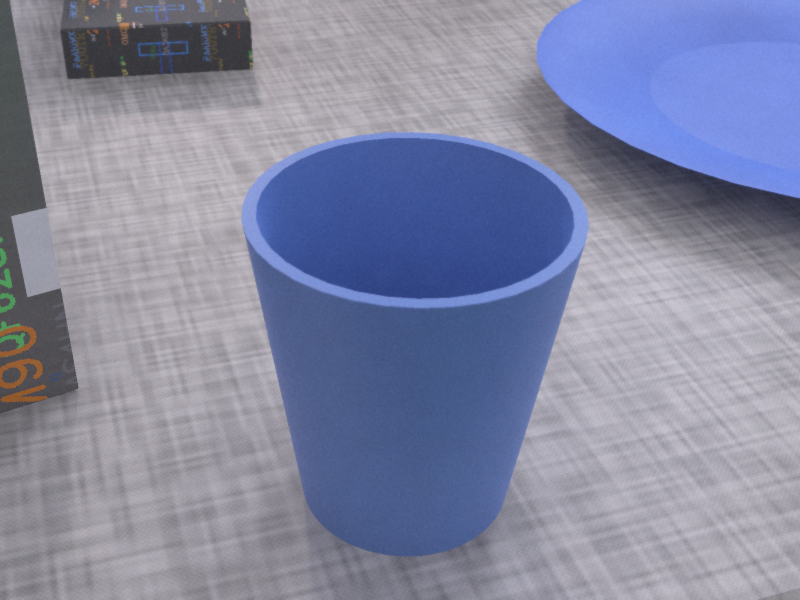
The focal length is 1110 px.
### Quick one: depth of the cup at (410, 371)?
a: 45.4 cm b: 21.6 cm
b

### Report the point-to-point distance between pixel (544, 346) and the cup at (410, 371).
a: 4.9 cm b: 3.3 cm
b

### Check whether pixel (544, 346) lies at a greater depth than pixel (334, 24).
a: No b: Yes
a

